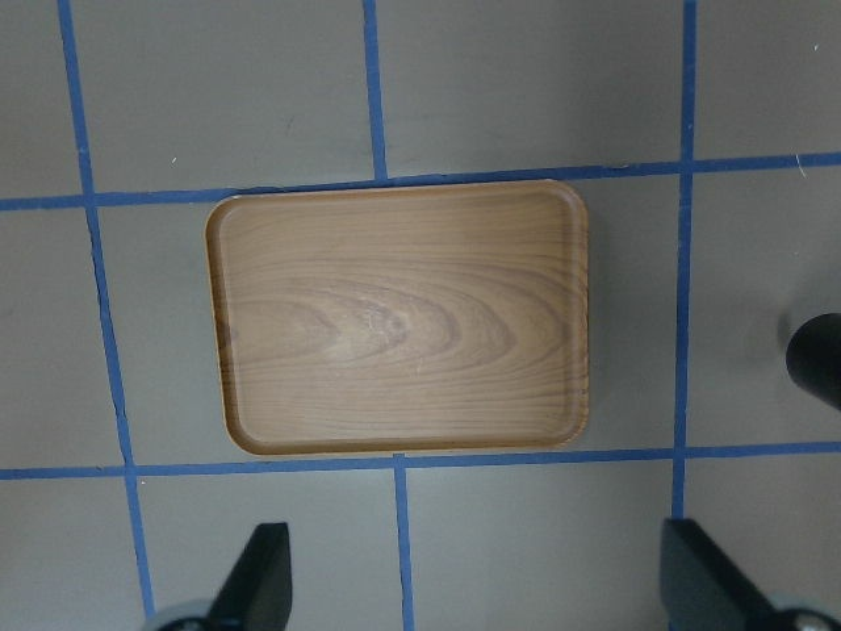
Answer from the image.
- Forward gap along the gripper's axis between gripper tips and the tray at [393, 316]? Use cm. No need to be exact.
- Approximately 36 centimeters.
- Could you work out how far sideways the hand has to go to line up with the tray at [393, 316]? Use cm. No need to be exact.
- Just about 4 centimeters left.
